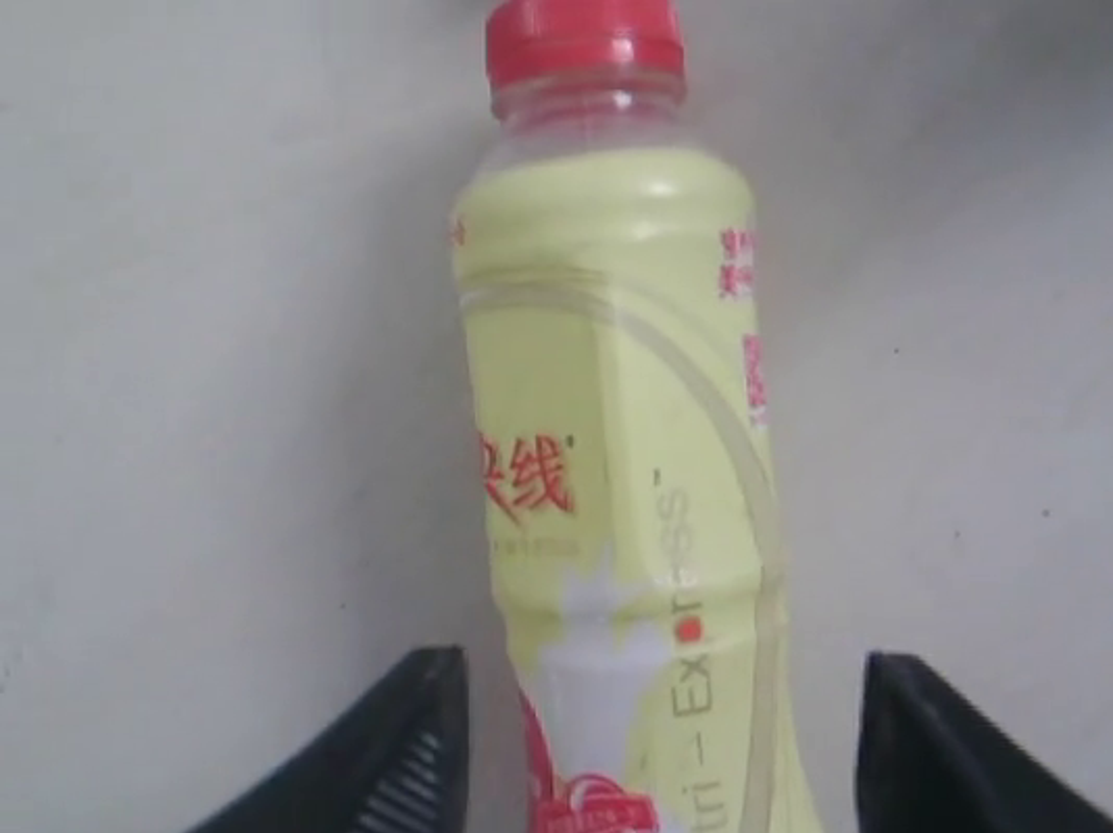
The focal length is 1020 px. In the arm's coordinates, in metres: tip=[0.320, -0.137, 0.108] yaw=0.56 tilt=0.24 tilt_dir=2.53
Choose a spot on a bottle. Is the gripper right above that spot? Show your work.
Bottle: pixel (605, 234)
Going straight down, the gripper lands at: (708, 573)
Error right in the picture ≈ -0.019 m
Error up in the picture ≈ 0.062 m
Picture right, in the arm's axes = (cos(yaw), sin(yaw)) = (cos(0.56), sin(0.56)) = (0.847, 0.531)
Picture up, in the arm's axes = (-sin(yaw), cos(yaw)) = (-0.531, 0.847)
Move = error right * picture right + error up * picture up = -0.019 * (0.847, 0.531) + 0.062 * (-0.531, 0.847) = (-0.049, 0.042) m
Goal = tip + move = (0.320, -0.137) + (-0.049, 0.042) = (0.271, -0.095) m
Length of the move = sqrt((-0.049)^2 + 0.042^2) = 0.065 m
Lined up (within 0.02 m)? 0.065 >= 0.02, so no
